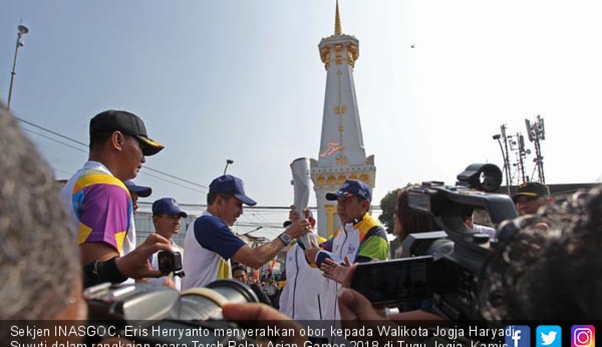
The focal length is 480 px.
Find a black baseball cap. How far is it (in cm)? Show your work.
Position in the image: (125, 127)
Opposite edges: (94, 116), (163, 146)
Size in the image = sqrt((163 - 94)**2 + (146 - 116)**2) = 75 px
Physical size ~ 27.0 cm
Distance from the camera = focal length * physical size / size in the image = 480 * 27.0 / 75 = 172.8 cm
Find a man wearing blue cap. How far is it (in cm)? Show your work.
Position in the image: (349, 237)
Opposite edges: (326, 318), (364, 183)
Size in the image = sqrt((364 - 326)**2 + (318 - 183)**2) = 140 px
Physical size ~ 81.0 cm
Distance from the camera = focal length * physical size / size in the image = 480 * 81.0 / 140 = 277.7 cm
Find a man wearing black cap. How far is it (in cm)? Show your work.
Position in the image: (108, 185)
Opposite edges: (92, 260), (122, 111)
Size in the image = sqrt((122 - 92)**2 + (260 - 111)**2) = 152 px
Physical size ~ 48.7 cm
Distance from the camera = focal length * physical size / size in the image = 480 * 48.7 / 152 = 153.8 cm
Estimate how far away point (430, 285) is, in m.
1.229
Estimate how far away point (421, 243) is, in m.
1.479
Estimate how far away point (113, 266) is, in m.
1.427
